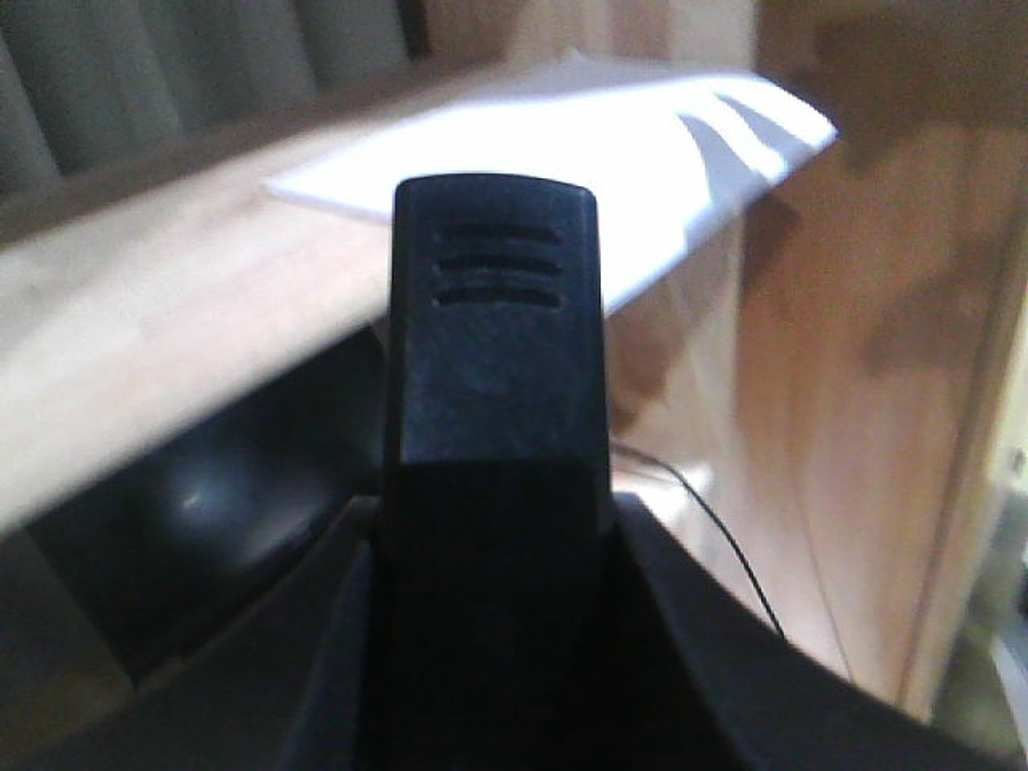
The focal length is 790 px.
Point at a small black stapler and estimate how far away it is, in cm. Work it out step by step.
Location: (493, 352)
Edges: (386, 469), (609, 480)
Size in pixels = sqrt((609 - 386)^2 + (480 - 469)^2) = 223 px
Real size: about 2.7 cm
Depth = focal length * real size / size in pixels = 790 * 2.7 / 223 = 9.6 cm
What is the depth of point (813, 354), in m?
0.709
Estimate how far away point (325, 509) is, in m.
0.700
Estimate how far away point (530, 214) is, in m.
0.109
